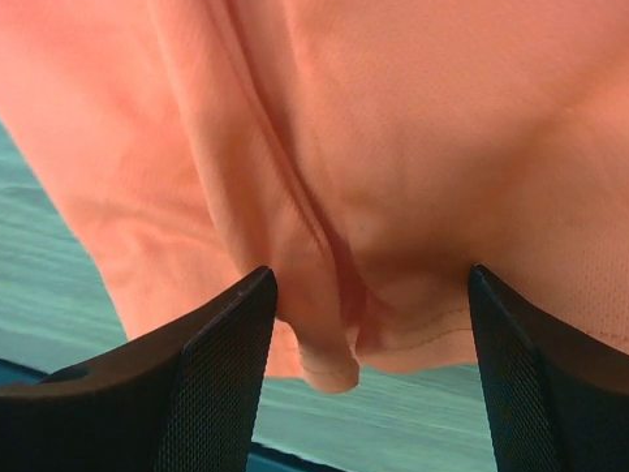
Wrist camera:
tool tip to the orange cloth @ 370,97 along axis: 2.5 cm
